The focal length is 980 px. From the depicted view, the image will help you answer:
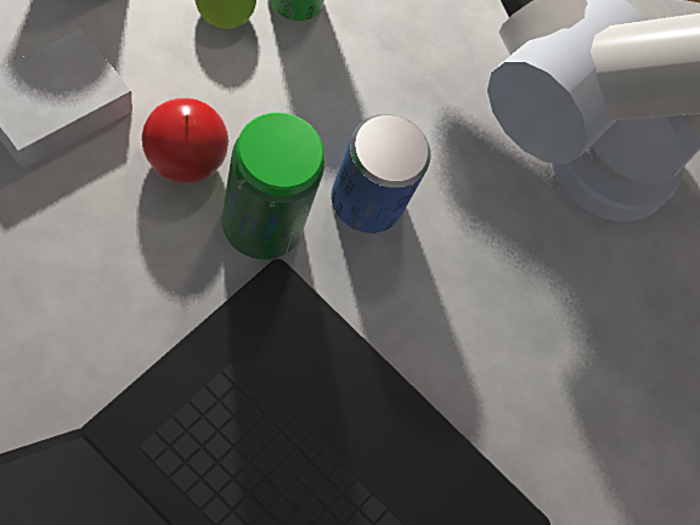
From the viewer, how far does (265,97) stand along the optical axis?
0.991 m

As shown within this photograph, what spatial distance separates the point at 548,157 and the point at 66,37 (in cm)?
46.3

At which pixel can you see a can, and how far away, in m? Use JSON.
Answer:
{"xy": [379, 173], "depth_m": 0.857}

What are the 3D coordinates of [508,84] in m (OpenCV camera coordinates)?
(0.140, -0.157, 0.856)

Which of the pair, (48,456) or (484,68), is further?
(484,68)

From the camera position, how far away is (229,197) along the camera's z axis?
0.855 m

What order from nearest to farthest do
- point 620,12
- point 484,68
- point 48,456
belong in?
point 48,456
point 620,12
point 484,68

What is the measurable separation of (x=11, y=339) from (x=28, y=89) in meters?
0.229

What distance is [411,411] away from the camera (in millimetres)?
884

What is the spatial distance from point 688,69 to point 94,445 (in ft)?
1.884

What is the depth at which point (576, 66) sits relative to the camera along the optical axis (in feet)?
2.681

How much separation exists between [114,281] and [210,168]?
134 millimetres

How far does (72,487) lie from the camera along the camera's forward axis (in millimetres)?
734

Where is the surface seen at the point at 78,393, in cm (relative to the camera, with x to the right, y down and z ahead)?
(-23.3, 11.2, 84.8)

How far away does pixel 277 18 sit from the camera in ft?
3.375

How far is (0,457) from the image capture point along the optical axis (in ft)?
2.281

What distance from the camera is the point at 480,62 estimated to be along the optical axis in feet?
3.470

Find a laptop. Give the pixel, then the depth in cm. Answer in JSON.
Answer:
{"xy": [253, 495], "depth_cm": 83.0}
